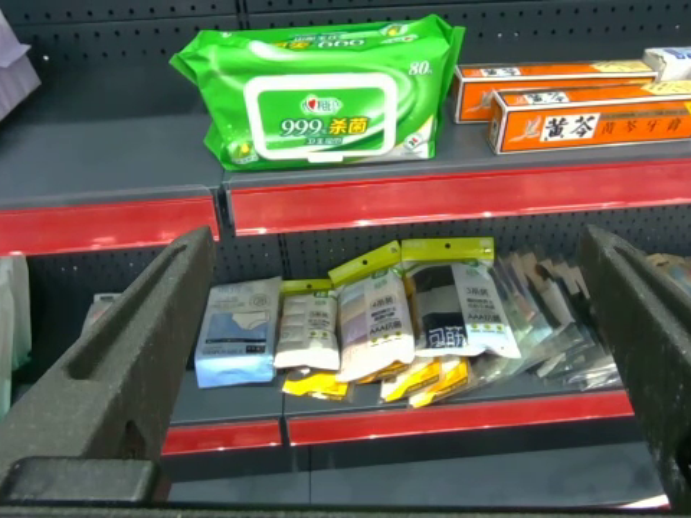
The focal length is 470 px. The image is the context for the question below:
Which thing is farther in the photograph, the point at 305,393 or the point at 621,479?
the point at 621,479

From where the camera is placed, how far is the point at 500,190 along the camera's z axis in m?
0.402

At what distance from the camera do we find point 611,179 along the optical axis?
1.336 ft

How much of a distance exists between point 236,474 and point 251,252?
0.473 m

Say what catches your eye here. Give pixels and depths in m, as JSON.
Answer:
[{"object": "green wipes pack", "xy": [315, 94], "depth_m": 0.351}]

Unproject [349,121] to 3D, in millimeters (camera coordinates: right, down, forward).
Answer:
(3, -106, 367)

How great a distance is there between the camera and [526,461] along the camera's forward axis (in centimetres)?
100.6

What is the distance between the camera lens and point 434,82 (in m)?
0.354

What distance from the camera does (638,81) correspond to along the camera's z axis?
16.96 inches

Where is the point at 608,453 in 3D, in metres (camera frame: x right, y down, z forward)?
(0.568, 0.422, 1.011)

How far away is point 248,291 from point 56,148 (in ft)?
1.291

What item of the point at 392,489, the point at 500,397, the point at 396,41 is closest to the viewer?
the point at 396,41

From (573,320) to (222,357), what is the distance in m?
0.540

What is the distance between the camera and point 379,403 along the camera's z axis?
27.33 inches

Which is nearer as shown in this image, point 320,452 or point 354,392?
point 354,392

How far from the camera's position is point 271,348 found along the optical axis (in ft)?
2.383

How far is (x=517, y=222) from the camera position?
2.696 feet

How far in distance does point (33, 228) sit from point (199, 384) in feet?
1.278
